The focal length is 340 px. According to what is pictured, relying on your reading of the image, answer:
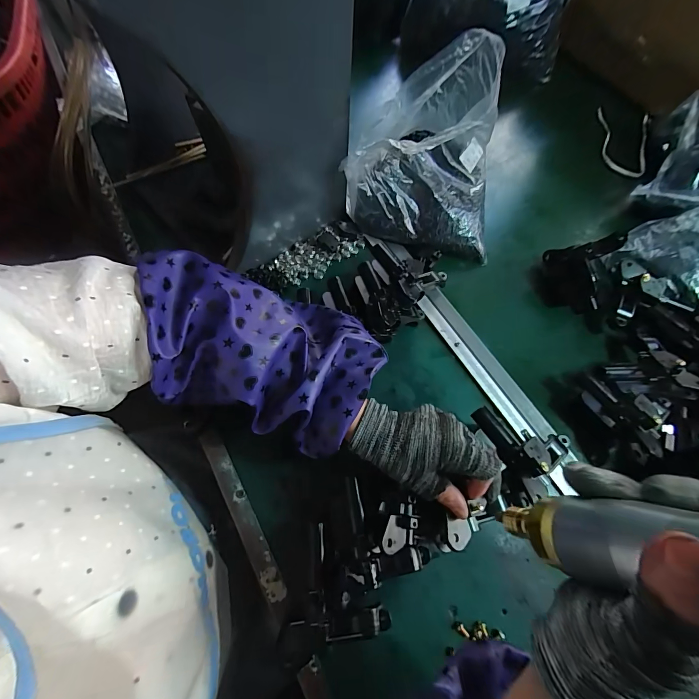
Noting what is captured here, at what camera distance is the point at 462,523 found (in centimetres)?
28.3

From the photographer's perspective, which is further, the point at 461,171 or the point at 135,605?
the point at 461,171

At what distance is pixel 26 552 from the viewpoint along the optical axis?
16.2cm

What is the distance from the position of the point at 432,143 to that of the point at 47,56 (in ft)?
2.501

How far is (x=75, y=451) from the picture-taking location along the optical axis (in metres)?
0.204

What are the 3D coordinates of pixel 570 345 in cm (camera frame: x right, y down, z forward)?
(28.8, -0.6, 44.3)

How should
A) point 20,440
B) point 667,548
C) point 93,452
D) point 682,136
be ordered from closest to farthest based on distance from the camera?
point 667,548 < point 20,440 < point 93,452 < point 682,136

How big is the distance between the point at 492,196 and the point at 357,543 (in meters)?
0.510

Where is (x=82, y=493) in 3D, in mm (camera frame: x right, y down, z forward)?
(-155, 84, 198)

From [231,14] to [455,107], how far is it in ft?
0.846

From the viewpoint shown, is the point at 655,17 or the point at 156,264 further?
the point at 655,17

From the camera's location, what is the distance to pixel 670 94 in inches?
23.79

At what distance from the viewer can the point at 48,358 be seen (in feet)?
0.626

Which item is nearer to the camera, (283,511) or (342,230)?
(283,511)

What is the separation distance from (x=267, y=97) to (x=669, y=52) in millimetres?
700

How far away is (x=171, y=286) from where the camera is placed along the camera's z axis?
25.2 centimetres

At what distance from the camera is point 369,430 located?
0.274 meters

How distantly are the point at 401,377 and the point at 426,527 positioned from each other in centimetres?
15.4

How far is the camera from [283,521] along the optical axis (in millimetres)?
317

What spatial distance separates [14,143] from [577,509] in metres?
0.863

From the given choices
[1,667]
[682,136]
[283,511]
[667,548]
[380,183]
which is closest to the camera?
[667,548]

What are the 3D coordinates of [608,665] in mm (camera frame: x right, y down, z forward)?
(103, 125, 134)

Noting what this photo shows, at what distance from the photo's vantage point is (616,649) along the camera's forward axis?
128 mm
